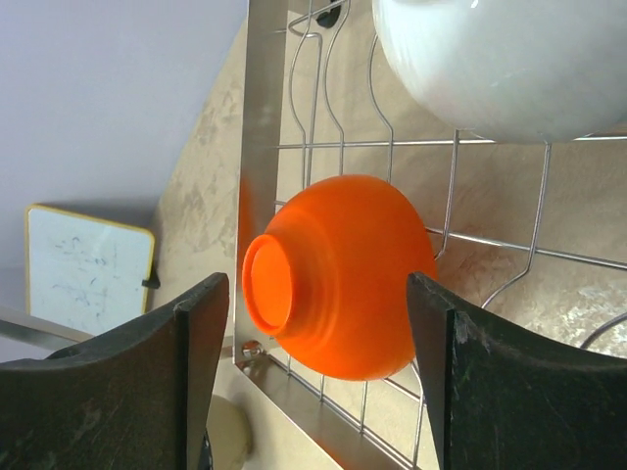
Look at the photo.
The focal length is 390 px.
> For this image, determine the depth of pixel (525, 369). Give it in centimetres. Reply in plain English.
I'd estimate 6.3 cm.
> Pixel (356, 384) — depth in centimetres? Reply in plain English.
I'd estimate 29.1 cm.
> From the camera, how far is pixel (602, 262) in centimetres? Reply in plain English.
Roughly 16.2 cm.
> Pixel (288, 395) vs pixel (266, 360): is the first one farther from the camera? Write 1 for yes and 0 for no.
0
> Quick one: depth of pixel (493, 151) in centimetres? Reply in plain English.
That's 20.0 cm.
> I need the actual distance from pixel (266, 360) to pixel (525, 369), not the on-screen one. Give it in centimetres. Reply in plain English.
The distance is about 24.6 cm.
